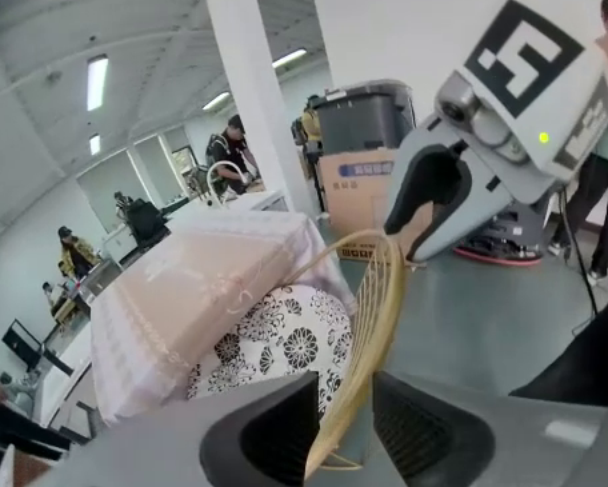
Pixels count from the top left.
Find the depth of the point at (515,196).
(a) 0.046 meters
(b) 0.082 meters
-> (b) 0.082 meters
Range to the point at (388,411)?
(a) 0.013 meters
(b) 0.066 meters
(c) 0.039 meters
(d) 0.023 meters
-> (b) 0.066 meters
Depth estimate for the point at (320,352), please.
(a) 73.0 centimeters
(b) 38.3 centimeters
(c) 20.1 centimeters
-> (b) 38.3 centimeters
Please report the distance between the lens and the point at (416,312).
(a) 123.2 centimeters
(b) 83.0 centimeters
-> (b) 83.0 centimeters
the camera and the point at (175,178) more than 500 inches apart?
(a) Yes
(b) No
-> (b) No
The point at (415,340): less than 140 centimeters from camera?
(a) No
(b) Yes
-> (b) Yes
